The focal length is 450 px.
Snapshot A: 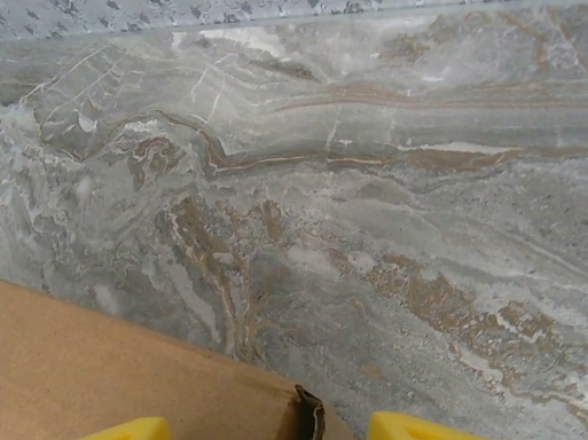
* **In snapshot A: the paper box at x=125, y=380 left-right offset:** left by 3.5 cm
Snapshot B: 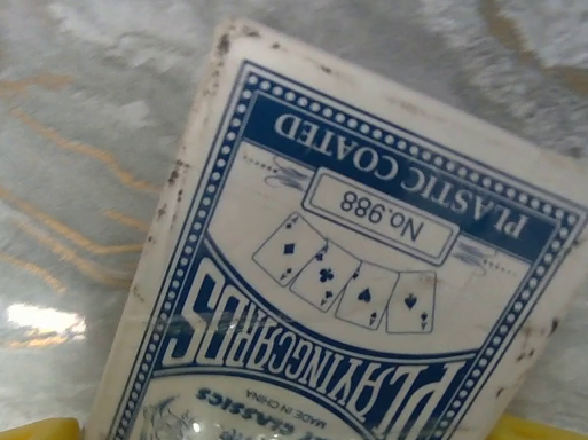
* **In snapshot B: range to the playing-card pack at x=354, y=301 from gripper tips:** 4.0 cm
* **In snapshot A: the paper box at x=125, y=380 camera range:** 10.8 cm
